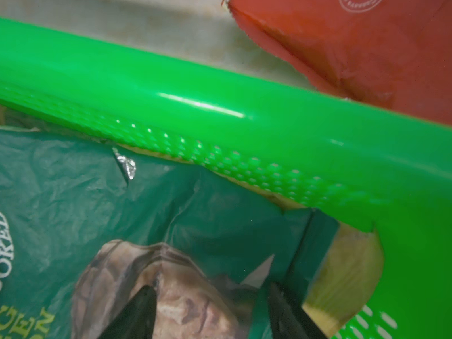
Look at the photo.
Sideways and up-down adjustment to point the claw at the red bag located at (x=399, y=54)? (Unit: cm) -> 10.4 centimetres right; 9.9 centimetres up
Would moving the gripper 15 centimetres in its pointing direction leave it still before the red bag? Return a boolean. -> false
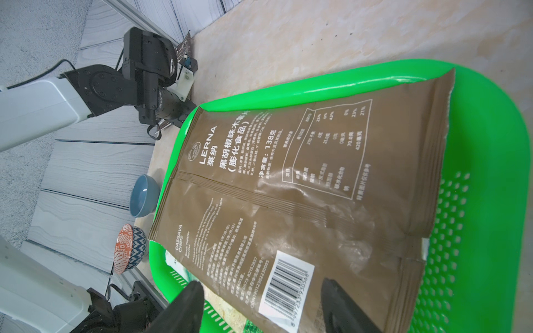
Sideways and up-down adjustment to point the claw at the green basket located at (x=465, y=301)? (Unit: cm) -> 10.6 centimetres right; 1.0 centimetres down
